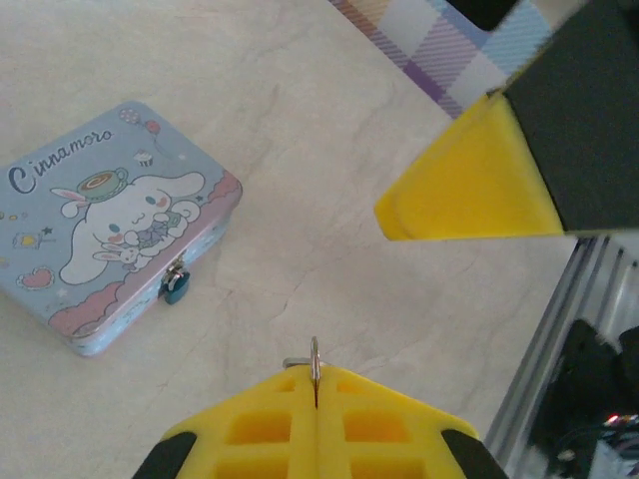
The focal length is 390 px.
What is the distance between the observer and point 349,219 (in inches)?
18.15

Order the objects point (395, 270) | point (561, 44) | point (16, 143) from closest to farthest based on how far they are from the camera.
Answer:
1. point (561, 44)
2. point (16, 143)
3. point (395, 270)

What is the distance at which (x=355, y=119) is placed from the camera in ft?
1.800

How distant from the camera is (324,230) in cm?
44.1

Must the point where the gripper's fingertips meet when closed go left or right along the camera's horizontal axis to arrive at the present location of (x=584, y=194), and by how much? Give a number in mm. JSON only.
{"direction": "right", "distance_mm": 59}

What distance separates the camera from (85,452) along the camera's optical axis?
0.901 ft

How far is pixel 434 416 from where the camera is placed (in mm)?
68

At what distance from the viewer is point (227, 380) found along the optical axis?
330 mm

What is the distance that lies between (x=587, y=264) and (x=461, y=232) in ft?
2.041

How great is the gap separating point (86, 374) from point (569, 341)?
21.11 inches

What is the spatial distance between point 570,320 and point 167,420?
20.01 inches

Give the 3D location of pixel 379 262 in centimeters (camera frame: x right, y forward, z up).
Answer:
(7.5, 44.8, -2.5)

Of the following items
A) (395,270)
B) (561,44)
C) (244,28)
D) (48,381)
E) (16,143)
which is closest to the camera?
(561,44)

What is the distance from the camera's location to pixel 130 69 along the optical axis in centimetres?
44.6

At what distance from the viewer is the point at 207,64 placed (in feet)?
1.620

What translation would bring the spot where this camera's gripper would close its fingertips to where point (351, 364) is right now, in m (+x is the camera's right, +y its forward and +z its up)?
(0.036, 0.285, -0.085)

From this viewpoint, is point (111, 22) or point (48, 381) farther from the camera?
point (111, 22)

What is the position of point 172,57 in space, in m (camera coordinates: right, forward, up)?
(-0.174, 0.477, 0.225)

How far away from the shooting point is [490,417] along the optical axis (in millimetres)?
406

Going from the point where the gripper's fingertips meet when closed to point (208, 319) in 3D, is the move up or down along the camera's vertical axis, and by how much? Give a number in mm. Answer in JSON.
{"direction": "down", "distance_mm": 35}

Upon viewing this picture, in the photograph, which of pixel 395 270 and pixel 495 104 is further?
pixel 395 270

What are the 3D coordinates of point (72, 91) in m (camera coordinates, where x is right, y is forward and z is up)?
(-0.252, 0.404, 0.156)

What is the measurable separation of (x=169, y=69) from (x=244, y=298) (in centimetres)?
29.8

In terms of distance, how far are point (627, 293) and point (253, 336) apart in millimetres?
582

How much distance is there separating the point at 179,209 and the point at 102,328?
103mm

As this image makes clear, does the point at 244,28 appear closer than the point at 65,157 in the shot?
No

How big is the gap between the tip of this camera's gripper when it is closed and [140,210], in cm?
24.6
